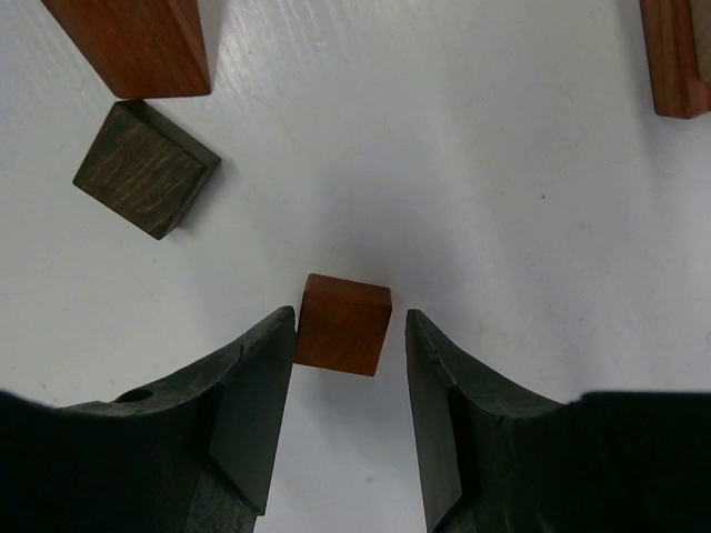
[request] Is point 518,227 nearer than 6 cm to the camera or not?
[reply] no
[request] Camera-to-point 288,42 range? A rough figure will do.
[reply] 13 cm
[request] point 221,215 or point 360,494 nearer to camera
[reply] point 221,215
